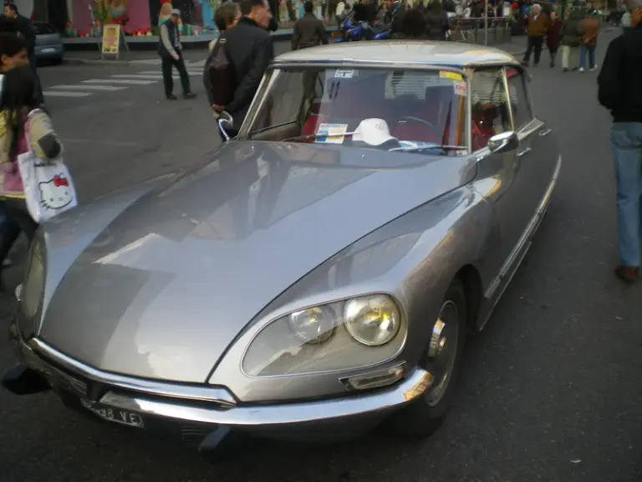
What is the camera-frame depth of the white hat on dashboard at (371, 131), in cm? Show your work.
Edges: (352, 140), (397, 140)
Actual size across the line of sight ≈ 25.2 cm
Apparent size = 397 − 352 = 45 px
Focal length ≈ 680 px
Distance from the camera = focal length × actual size / apparent size = 680 × 25.2 / 45 = 380.8 cm
